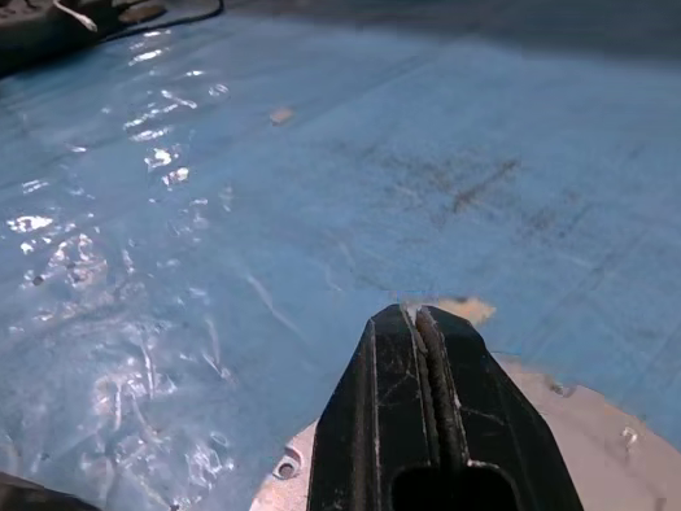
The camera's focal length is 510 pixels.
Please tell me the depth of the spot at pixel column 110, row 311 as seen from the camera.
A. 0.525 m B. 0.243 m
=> B
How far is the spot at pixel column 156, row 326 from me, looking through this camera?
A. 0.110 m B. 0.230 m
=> B
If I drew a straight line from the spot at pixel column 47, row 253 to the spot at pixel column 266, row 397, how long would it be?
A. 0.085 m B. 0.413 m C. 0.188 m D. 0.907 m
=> C
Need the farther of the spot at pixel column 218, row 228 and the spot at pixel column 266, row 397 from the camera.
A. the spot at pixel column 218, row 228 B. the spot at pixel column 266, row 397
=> A
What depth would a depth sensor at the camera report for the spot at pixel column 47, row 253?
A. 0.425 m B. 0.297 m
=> B
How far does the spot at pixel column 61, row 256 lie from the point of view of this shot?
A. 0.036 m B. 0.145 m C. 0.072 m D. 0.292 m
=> D
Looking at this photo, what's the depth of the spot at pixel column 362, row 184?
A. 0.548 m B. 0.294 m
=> B
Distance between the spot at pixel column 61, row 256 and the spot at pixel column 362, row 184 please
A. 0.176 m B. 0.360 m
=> A
